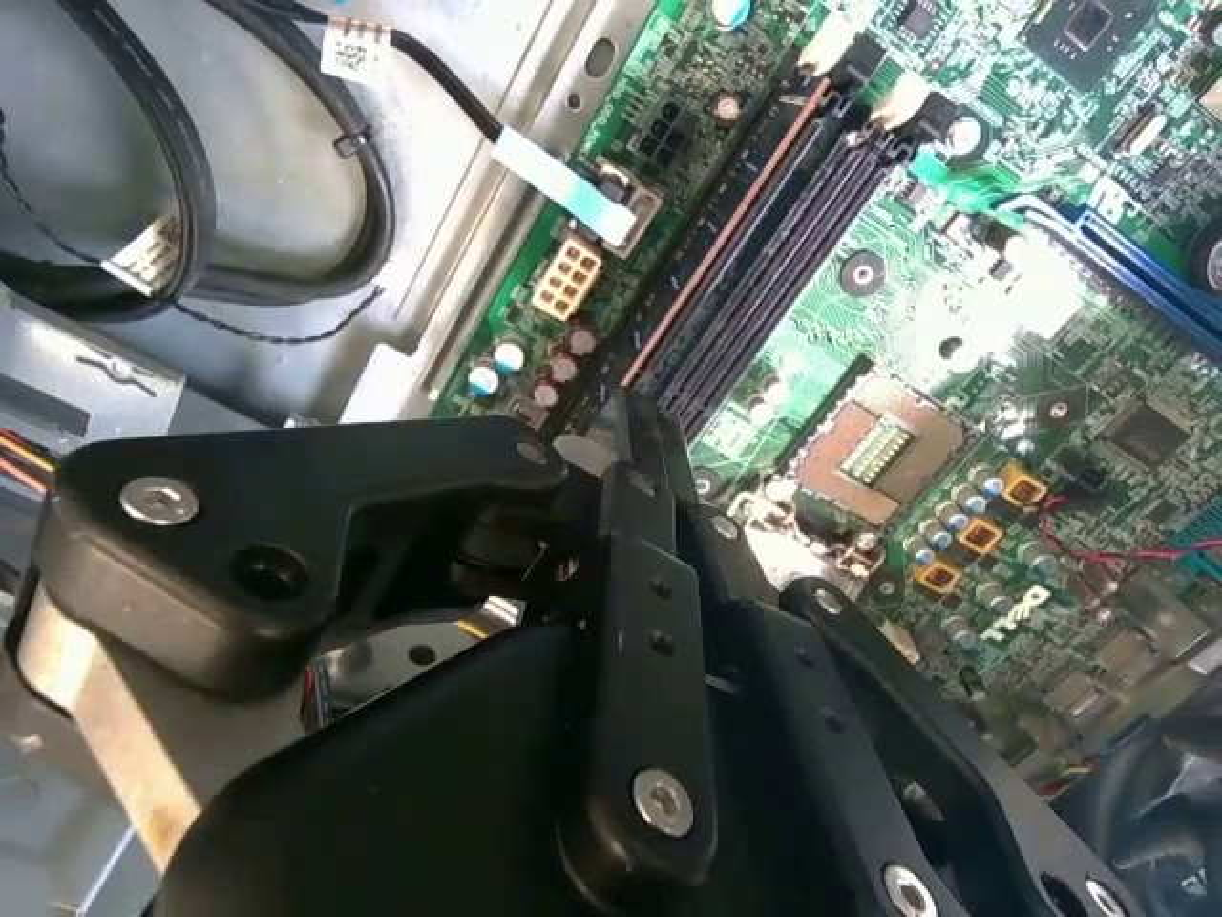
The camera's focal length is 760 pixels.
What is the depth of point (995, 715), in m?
0.271
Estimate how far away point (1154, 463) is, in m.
0.226
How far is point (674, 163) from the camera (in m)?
0.183
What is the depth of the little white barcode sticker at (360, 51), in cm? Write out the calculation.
Actual size ≈ 1.4 cm
Endpoints: (324, 43), (391, 58)
Apparent size = √((391 − 324)² + (58 − 43)²) = 69 px
Depth = focal length × actual size / apparent size = 760 × 1.4 / 69 = 15.4 cm
